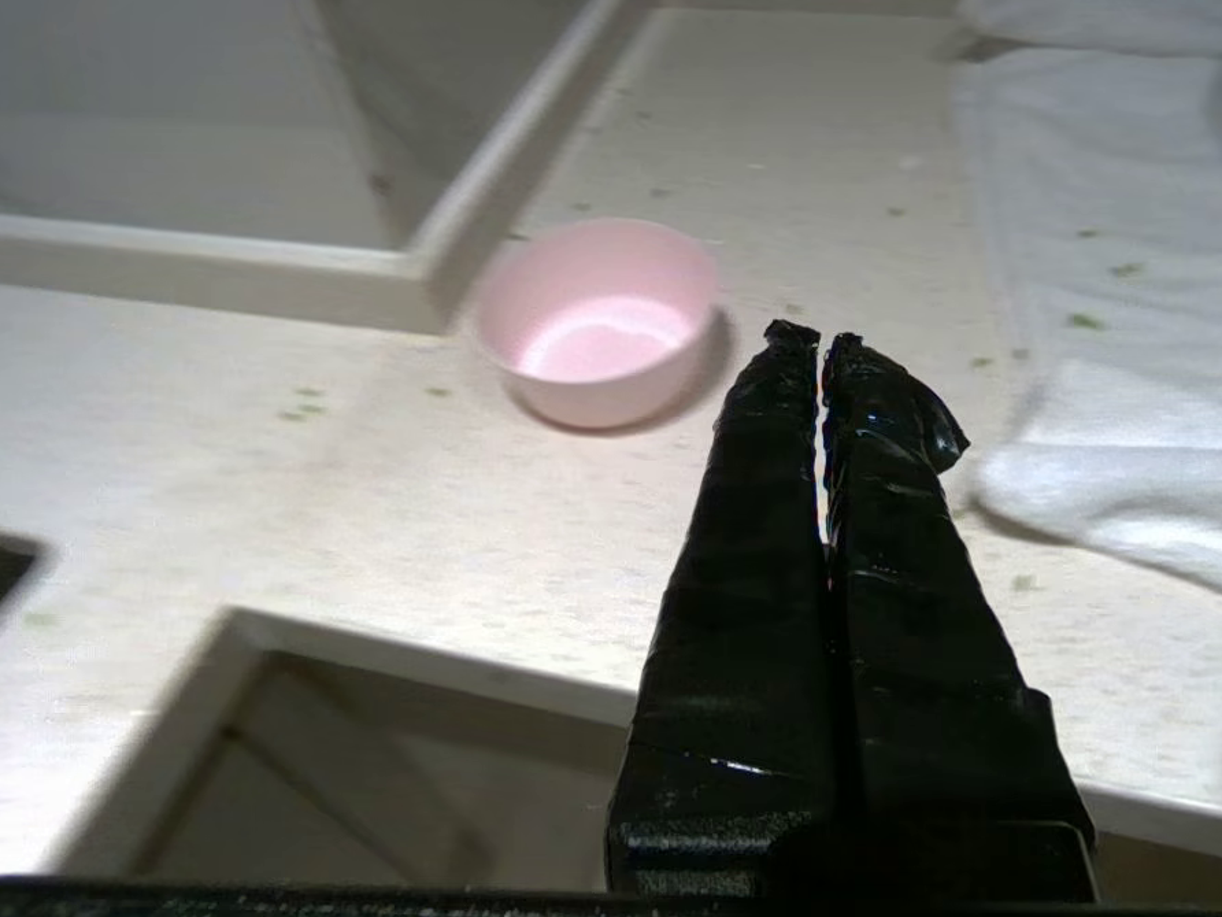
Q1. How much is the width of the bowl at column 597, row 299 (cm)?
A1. 11.4 cm

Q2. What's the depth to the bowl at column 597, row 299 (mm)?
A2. 483 mm

